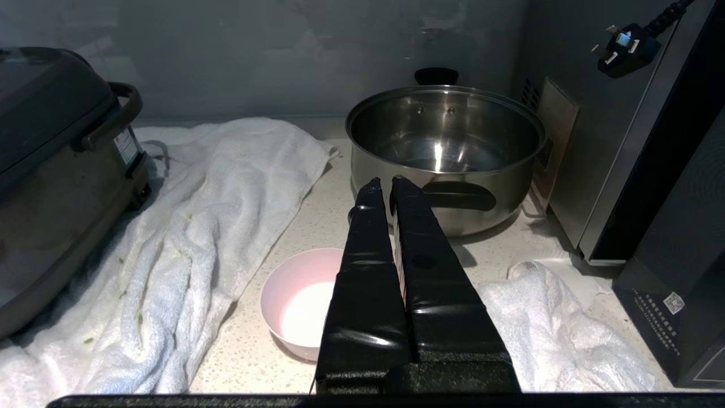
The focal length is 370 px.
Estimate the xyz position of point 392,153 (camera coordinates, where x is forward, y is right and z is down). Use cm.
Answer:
(55.6, 4.6, -8.1)

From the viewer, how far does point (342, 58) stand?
1.989 feet

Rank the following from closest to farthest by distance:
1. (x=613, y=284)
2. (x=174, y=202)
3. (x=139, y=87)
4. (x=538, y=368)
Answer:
(x=538, y=368) → (x=613, y=284) → (x=174, y=202) → (x=139, y=87)

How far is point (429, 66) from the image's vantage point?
0.605m

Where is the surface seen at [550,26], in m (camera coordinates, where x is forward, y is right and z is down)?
(0.466, 0.243, -0.234)

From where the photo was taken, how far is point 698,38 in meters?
0.241

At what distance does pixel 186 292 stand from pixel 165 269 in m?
0.041

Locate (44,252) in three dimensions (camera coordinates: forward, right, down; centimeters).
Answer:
(35.3, -31.0, 4.4)

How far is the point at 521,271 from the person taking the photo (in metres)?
0.410

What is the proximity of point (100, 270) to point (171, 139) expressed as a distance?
0.315 m

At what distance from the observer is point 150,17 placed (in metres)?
0.582

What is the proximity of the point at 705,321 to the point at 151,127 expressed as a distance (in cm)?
81.3

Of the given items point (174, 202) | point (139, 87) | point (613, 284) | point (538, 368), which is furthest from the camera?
point (139, 87)

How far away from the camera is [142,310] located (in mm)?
353

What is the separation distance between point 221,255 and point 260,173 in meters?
0.163

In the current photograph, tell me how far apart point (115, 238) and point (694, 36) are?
1.965 ft

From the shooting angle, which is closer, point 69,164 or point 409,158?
point 69,164

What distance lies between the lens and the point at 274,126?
61.9cm

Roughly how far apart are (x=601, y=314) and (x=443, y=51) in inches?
17.27

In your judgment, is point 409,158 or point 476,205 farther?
point 409,158

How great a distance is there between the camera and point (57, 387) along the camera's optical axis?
1.042 feet

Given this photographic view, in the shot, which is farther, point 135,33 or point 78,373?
point 135,33

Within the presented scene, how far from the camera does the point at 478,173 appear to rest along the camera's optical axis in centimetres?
36.3
